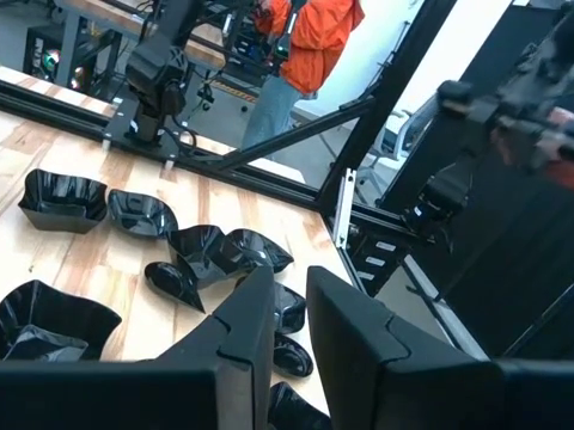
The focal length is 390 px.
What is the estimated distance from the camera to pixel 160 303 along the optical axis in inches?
15.81

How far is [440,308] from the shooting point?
2339 millimetres

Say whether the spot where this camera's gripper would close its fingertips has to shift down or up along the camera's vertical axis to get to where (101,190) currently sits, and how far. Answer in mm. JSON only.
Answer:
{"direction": "up", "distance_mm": 51}

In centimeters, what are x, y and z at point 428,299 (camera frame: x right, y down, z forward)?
(85.4, 51.2, 241.1)

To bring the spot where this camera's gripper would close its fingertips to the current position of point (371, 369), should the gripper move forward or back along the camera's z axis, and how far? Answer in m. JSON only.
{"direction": "back", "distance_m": 0.046}

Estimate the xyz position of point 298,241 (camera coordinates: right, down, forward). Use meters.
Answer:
(0.018, 0.045, 0.650)

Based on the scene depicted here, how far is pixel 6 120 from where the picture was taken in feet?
1.846

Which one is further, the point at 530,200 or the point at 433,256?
the point at 433,256

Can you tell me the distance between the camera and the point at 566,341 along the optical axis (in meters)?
1.842

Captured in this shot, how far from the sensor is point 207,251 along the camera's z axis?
47.8 centimetres

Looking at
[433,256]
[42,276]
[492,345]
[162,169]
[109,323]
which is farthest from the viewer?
[433,256]

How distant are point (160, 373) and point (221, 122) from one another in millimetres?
3695

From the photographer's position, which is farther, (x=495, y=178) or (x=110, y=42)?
(x=110, y=42)

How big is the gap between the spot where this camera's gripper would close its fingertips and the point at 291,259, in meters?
0.436

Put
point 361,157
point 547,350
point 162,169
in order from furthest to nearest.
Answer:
point 547,350 > point 361,157 > point 162,169

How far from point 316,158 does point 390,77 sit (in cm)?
288.2

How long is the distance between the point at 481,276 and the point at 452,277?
0.613 ft

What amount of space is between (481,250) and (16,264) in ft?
7.883

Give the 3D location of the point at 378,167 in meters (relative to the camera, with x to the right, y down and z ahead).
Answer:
(0.831, -0.434, 3.637)

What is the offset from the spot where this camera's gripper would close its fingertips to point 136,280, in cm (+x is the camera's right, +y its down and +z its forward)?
(-16.7, 5.2, 30.4)

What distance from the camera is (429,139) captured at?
285.6 cm

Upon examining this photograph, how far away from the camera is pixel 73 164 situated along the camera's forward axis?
54.7cm

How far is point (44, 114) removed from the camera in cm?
60.3

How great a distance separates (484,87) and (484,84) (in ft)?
0.084

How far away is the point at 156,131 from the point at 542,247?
2058 millimetres

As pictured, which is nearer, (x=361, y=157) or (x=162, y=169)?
(x=162, y=169)

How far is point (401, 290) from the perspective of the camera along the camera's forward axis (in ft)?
7.954
